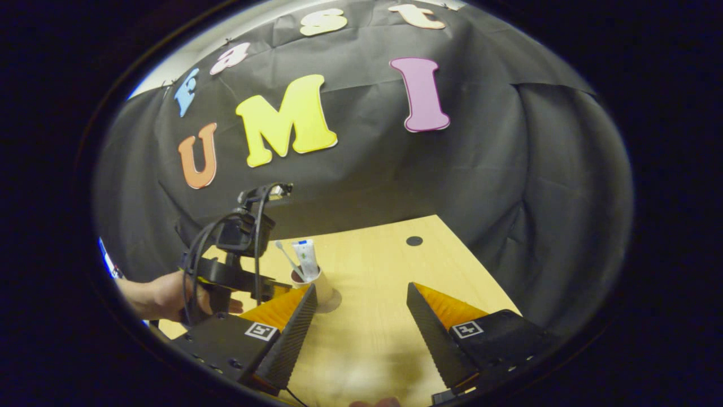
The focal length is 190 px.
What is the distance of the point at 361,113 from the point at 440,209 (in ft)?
1.532

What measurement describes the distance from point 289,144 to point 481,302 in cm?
73.2

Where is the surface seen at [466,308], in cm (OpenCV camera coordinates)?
(6.9, 7.5, 8.9)

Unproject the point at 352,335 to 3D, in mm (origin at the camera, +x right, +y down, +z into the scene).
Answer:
(-20, 281, 273)

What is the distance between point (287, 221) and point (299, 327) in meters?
0.604

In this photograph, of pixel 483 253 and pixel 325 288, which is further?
pixel 483 253

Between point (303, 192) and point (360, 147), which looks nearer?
point (360, 147)

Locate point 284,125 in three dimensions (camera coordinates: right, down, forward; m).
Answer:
(-0.262, -0.315, 0.511)

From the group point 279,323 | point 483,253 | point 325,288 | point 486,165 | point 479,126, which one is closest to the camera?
point 279,323

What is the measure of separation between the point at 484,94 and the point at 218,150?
1054 mm

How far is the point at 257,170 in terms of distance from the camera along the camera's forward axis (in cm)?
57.8

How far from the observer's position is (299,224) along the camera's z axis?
65.0 centimetres

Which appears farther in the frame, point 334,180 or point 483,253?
point 483,253

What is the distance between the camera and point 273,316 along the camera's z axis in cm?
8.6

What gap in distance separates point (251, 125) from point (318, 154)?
306mm

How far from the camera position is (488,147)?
491 mm

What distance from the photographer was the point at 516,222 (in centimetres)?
56.9

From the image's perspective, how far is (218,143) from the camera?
1.751 feet

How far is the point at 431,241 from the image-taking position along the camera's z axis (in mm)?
517

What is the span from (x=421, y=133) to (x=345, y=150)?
9.62 inches

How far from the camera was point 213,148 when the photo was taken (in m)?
0.539

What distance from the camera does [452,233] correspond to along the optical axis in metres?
0.531

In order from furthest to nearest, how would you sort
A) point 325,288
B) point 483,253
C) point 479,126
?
point 483,253
point 479,126
point 325,288
